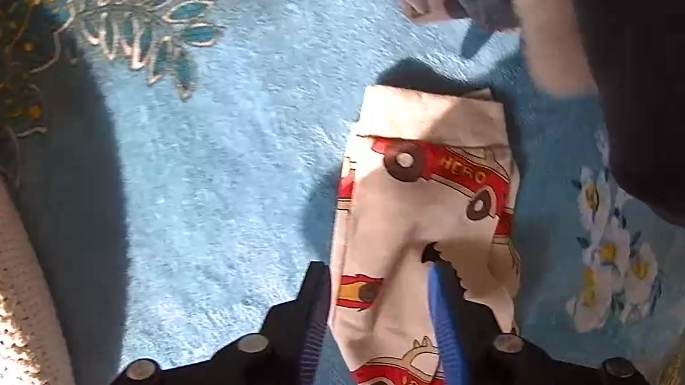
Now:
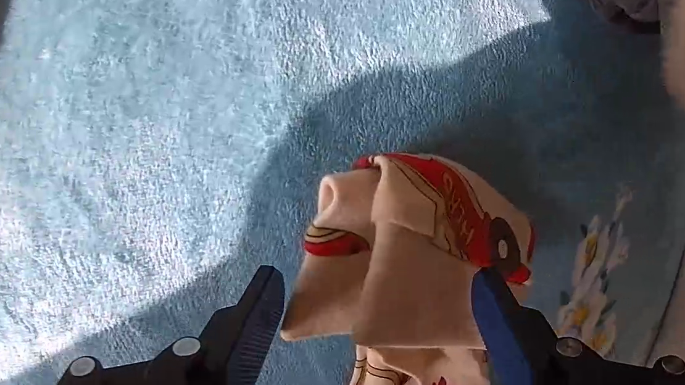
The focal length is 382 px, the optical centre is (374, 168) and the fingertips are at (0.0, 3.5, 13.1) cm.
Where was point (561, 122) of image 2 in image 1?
[523, 111]
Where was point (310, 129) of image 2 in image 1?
[334, 190]
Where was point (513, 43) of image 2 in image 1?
[453, 77]
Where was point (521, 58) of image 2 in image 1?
[465, 83]
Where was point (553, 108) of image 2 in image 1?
[512, 104]
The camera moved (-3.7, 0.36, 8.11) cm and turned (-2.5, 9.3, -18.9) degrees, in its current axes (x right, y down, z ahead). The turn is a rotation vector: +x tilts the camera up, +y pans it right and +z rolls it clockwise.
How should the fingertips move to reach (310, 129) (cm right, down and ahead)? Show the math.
Match in image 1: (334, 190)
Lens distortion: small
Corrected for the turn = (334, 190) rotated by (2.5, -9.3, 18.9) degrees = (268, 149)
Disparity in x = 268 - 310 = -42 px
Pixels from centre = 268 - 374 = -106 px
Depth = (focal length · move right - pixels from centre · move ahead) / disparity = (382 · (-3.7) - (-106) · 8.11) / (-42) = (-1413.4 - (-859.66)) / (-42) = -553.74 / (-42) = 13.2 cm
Right of the camera = (x - centre x) · depth / focal length = (310 - 374) · 13.2 / 382 = -2.2 cm
Down from the camera = (y - centre y) · depth / focal length = (129 - 168) · 13.2 / 382 = -1.3 cm
From the fingertips = (right, down, depth) - fingertips = (-2.2, -1.3, 13.2) - (0.0, 3.5, 13.1) = (-2.2, -4.8, 0.1) cm
Between the fingers? no
